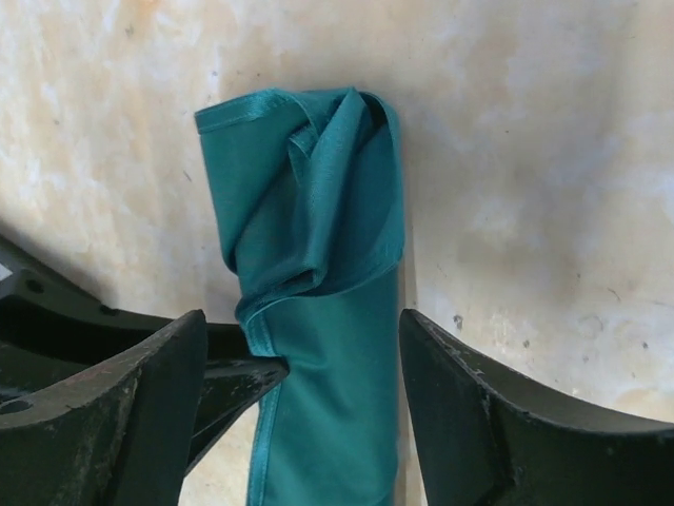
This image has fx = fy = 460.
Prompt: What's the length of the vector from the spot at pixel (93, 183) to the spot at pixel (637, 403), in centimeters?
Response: ~30.9 centimeters

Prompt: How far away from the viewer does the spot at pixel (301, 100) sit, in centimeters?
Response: ~16.2 centimeters

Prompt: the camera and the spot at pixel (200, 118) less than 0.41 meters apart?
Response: Yes

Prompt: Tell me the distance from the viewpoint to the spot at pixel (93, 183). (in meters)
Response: ~0.291 meters

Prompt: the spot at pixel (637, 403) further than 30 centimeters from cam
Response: No

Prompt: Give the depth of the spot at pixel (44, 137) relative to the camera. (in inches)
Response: ~12.1 inches

